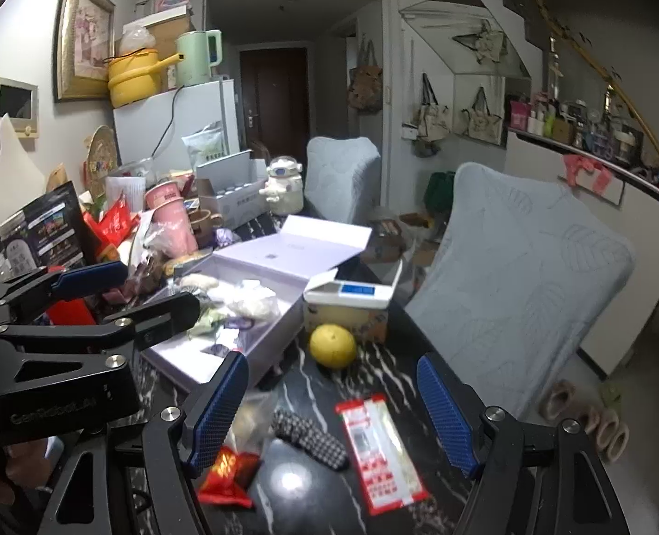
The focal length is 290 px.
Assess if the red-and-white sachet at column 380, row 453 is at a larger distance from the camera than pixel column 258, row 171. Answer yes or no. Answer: No
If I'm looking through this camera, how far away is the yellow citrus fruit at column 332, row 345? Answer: About 12.9 inches
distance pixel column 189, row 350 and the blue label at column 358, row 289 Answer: About 10.3 inches
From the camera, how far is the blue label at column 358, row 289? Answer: About 14.8 inches
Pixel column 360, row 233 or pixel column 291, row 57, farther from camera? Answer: Pixel column 291, row 57
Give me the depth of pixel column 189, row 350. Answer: About 14.7 inches
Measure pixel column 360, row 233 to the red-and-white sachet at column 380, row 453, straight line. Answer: About 18.3 inches
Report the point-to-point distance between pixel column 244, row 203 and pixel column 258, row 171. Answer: About 5.2 inches
